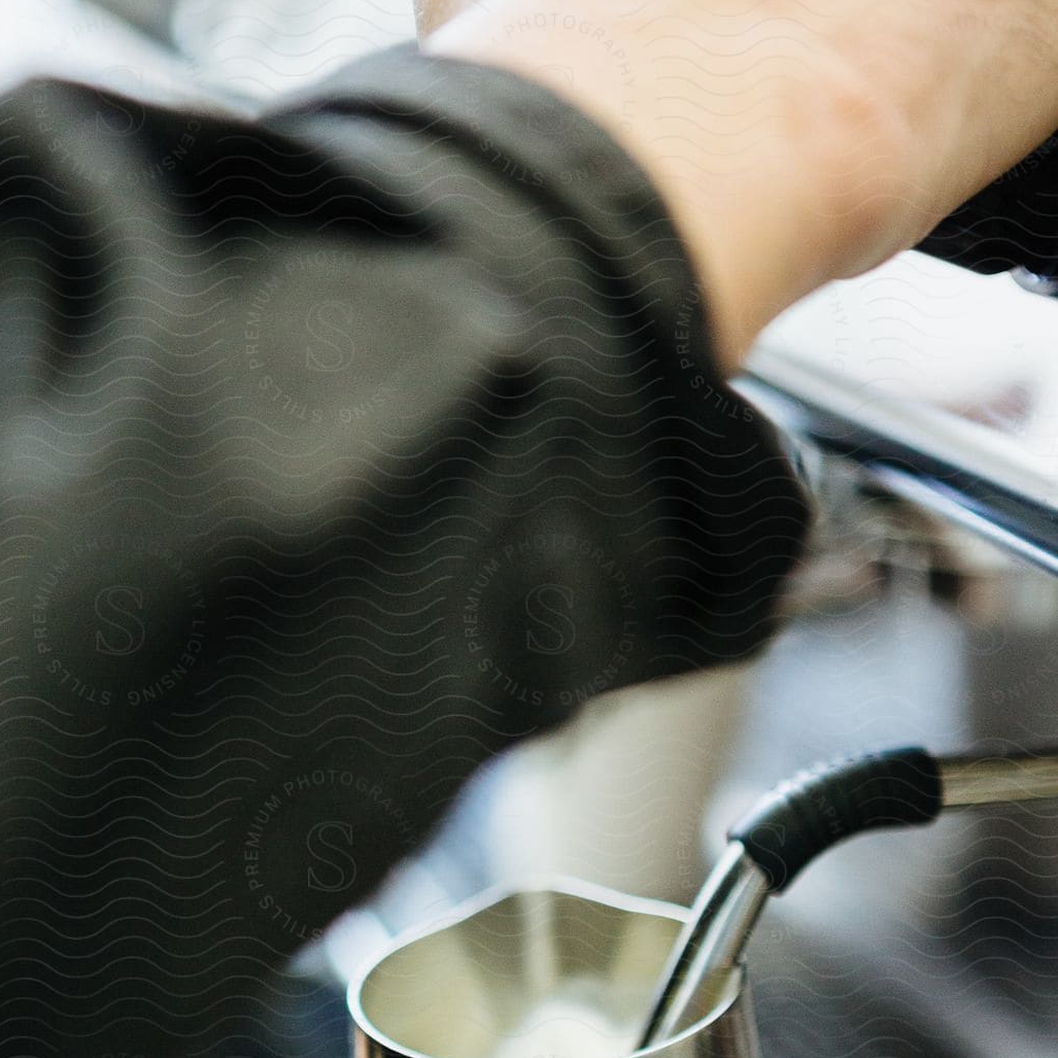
1. Relative to the camera, is the spot at pixel (617, 436) nearer than the black rubber grip on steam wand?
yes
2. Calculate the distance from the spot at pixel (617, 436) to the black rubber grip on steam wand @ (838, 810). I need it in cm. Number only.
14.7
3. Depth of the spot at pixel (532, 331) from the viewer in cm? Number only.
35.2
